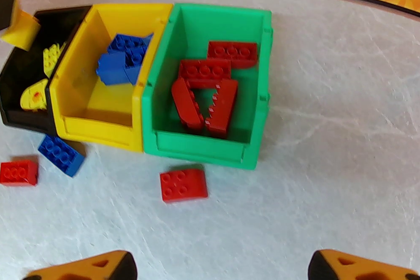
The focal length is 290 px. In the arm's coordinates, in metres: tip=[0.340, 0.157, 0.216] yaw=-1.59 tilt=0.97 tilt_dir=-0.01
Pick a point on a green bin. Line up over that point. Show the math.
Green bin: pixel (205, 147)
Spot straight below the gripper: (220, 256)
Offset right in the image ≈ -0.015 m
Offset up in the image ≈ 0.109 m
Image right, in the arm's axes = (cos(yaw), sin(yaw)) = (cos(-1.59), sin(-1.59)) = (-0.019, -1.000)
Image up, in the arm's axes = (-sin(yaw), cos(yaw)) = (1.000, -0.019)
Move = offset right × image right + offset up × image up = -0.015 × (-0.019, -1.000) + 0.109 × (1.000, -0.019) = (0.109, 0.013) m
Target = tip + move = (0.340, 0.157) + (0.109, 0.013) = (0.449, 0.170) m
Distance to move = √(0.109² + 0.013²) = 0.110 m
Already lined up (within 0.02 m)? 0.110 ≥ 0.02, so no
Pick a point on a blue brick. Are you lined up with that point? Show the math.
Blue brick: pixel (61, 155)
Spot straight below the gripper: (220, 256)
Offset right in the image ≈ -0.197 m
Offset up in the image ≈ 0.106 m
Image right, in the arm's axes = (cos(yaw), sin(yaw)) = (cos(-1.59), sin(-1.59)) = (-0.019, -1.000)
Image up, in the arm's axes = (-sin(yaw), cos(yaw)) = (1.000, -0.019)
Move = offset right × image right + offset up × image up = -0.197 × (-0.019, -1.000) + 0.106 × (1.000, -0.019) = (0.110, 0.195) m
Target = tip + move = (0.340, 0.157) + (0.110, 0.195) = (0.450, 0.352) m
Distance to move = √(0.110² + 0.195²) = 0.224 m
Lined up (within 0.02 m)? 0.224 ≥ 0.02, so no
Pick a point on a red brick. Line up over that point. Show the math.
Red brick: pixel (183, 185)
Spot straight below the gripper: (220, 256)
Offset right in the image ≈ -0.038 m
Offset up in the image ≈ 0.075 m
Image right, in the arm's axes = (cos(yaw), sin(yaw)) = (cos(-1.59), sin(-1.59)) = (-0.019, -1.000)
Image up, in the arm's axes = (-sin(yaw), cos(yaw)) = (1.000, -0.019)
Move = offset right × image right + offset up × image up = -0.038 × (-0.019, -1.000) + 0.075 × (1.000, -0.019) = (0.076, 0.037) m
Target = tip + move = (0.340, 0.157) + (0.076, 0.037) = (0.416, 0.194) m
Distance to move = √(0.076² + 0.037²) = 0.085 m
Already lined up (within 0.02 m)? 0.085 ≥ 0.02, so no
